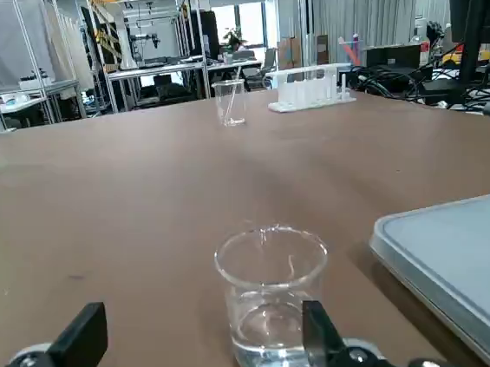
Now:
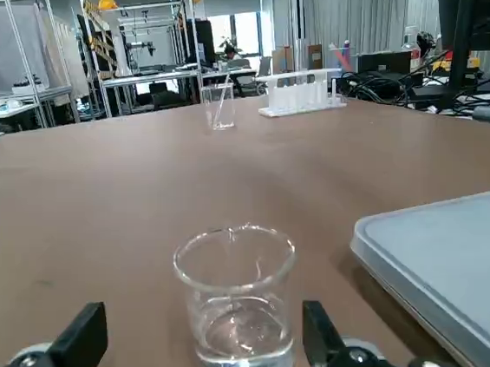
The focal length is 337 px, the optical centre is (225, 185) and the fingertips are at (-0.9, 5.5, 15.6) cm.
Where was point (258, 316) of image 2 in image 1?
[288, 310]
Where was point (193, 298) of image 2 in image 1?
[231, 292]
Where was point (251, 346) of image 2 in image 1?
[282, 337]
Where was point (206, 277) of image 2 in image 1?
[243, 274]
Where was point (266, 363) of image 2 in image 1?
[299, 353]
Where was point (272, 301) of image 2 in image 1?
[302, 297]
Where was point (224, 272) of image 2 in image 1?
[258, 269]
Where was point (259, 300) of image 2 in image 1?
[290, 296]
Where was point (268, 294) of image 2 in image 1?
[300, 291]
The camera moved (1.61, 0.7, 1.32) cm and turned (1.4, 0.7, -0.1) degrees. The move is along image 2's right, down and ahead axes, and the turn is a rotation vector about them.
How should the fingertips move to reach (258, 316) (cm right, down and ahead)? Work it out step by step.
In image 1: (288, 310)
Lens distortion: small
Corrected for the turn = (288, 310) rotated by (-1.4, -0.7, 0.1) degrees = (284, 319)
Disparity in x = 284 - 258 = 26 px
Pixels from centre = 284 - 225 = 59 px
Depth = (focal length * move right - pixels from centre * move ahead) / disparity = (337 * 1.61 - 59 * 1.32) / 26 = (542.57 - 77.88) / 26 = 464.69 / 26 = 17.9 cm
Right of the camera = (x - centre x) * depth / focal length = (258 - 225) * 17.9 / 337 = 1.8 cm
Down from the camera = (y - centre y) * depth / focal length = (316 - 185) * 17.9 / 337 = 7.0 cm
Offset = (right, down, depth) - fingertips = (1.8, 7.0, 17.9) - (-0.9, 5.5, 15.6) = (2.7, 1.5, 2.3) cm
Is that point where the fingertips would close? no
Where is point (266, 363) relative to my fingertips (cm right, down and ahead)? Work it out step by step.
In image 1: (299, 353)
Lens distortion: small
Corrected for the turn = (299, 353) rotated by (-1.4, -0.7, 0.1) degrees = (295, 363)
Disparity in x = 295 - 266 = 29 px
Pixels from centre = 295 - 225 = 70 px
Depth = (focal length * move right - pixels from centre * move ahead) / disparity = (337 * 1.61 - 70 * 1.32) / 29 = (542.57 - 92.4) / 29 = 450.17 / 29 = 15.5 cm
Right of the camera = (x - centre x) * depth / focal length = (266 - 225) * 15.5 / 337 = 1.9 cm
Down from the camera = (y - centre y) * depth / focal length = (363 - 185) * 15.5 / 337 = 8.2 cm
Offset = (right, down, depth) - fingertips = (1.9, 8.2, 15.5) - (-0.9, 5.5, 15.6) = (2.8, 2.7, -0.1) cm
Is that point where the fingertips would close? no
